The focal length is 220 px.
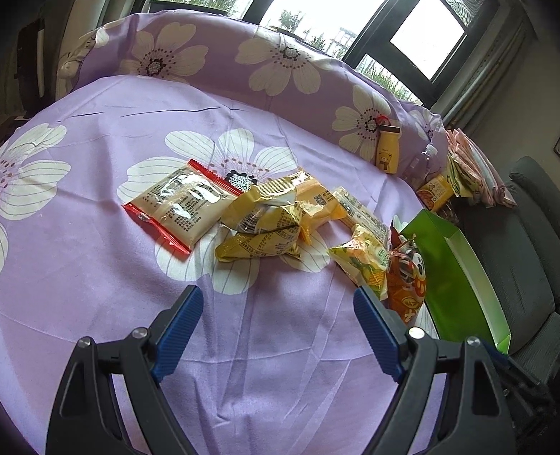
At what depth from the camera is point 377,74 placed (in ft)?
3.384

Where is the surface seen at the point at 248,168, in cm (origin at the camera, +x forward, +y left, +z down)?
(27.1, 4.0, -7.5)

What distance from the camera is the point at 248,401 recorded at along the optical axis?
0.102m

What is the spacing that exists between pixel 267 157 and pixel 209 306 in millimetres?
231

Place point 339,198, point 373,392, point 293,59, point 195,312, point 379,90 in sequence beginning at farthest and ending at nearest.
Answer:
point 379,90, point 293,59, point 339,198, point 373,392, point 195,312

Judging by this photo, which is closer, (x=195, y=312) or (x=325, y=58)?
(x=195, y=312)

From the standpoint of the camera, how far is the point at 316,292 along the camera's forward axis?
189 millimetres

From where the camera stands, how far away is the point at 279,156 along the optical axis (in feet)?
1.071

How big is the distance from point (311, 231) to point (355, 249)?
4.9cm

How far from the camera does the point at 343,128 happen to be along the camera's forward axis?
1.779 ft

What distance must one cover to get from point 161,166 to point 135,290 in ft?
0.446

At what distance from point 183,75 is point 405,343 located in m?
0.601

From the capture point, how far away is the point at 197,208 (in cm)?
17.8

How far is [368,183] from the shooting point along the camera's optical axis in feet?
1.385

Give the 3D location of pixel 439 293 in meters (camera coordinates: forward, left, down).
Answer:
(0.236, -0.221, 0.091)

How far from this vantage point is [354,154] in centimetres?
53.7

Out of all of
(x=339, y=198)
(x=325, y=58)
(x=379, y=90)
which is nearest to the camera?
(x=339, y=198)

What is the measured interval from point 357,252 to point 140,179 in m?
0.225

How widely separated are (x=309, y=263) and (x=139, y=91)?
40.0 centimetres

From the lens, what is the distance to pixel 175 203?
0.169 m

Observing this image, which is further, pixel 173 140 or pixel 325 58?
pixel 325 58

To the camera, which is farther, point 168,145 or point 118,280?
point 168,145

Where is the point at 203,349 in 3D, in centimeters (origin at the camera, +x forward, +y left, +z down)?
(11.6, 4.8, 7.6)
